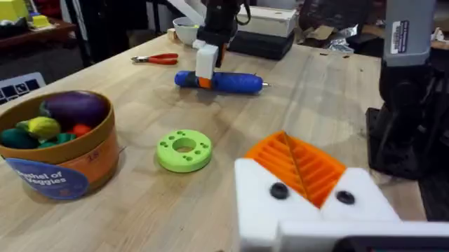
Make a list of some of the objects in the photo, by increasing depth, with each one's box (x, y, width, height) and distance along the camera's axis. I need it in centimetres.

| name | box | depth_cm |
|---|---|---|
| brown basket | [0, 91, 119, 100] | 29.2 |
| dark green toy vegetable | [0, 129, 39, 20] | 30.1 |
| yellow-green toy vegetable | [16, 116, 44, 26] | 31.2 |
| dark green toy vegetable | [38, 133, 38, 15] | 32.2 |
| red toy vegetable | [70, 124, 22, 13] | 35.3 |
| dark green toy vegetable | [39, 91, 70, 39] | 35.3 |
| green plastic disc | [156, 130, 56, 43] | 42.2 |
| red handled pliers | [131, 53, 47, 12] | 74.7 |
| black case | [228, 31, 67, 29] | 76.9 |
| white box | [237, 5, 62, 33] | 78.1 |
| white bowl | [173, 17, 26, 29] | 79.8 |
| checkered marker board | [0, 72, 46, 32] | 126.4 |

